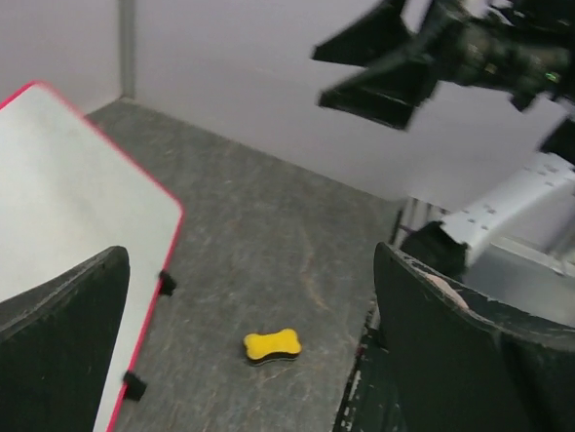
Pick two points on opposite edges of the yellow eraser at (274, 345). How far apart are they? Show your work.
True span ≈ 7.3 cm
Edges: (245, 350), (298, 342)
Span in the image = sqrt((298 - 245)^2 + (350 - 342)^2) = 54 px
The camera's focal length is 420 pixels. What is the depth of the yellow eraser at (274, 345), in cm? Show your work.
Depth = focal length * true span / span in the image = 420 * 7.3 / 54 = 56.8 cm
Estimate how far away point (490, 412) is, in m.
0.074
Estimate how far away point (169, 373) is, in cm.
51.2
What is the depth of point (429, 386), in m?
0.100
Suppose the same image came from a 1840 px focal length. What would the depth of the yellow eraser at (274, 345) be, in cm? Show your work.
Depth = focal length * true span / span in the image = 1840 * 7.3 / 54 = 248.7 cm
